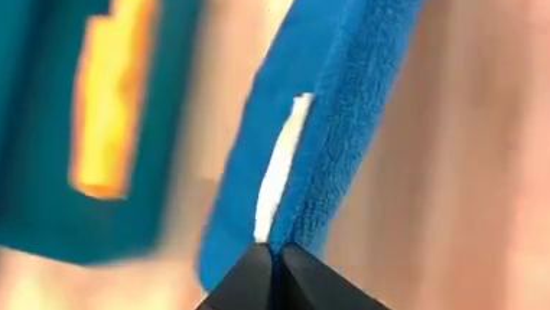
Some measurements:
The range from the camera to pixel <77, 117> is 39.0 cm.
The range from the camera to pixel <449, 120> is 30.1 cm.
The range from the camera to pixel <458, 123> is 29.9 cm.
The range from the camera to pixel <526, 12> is 30.4 cm.
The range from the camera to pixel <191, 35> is 36.3 cm.
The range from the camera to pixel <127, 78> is 33.6 cm.
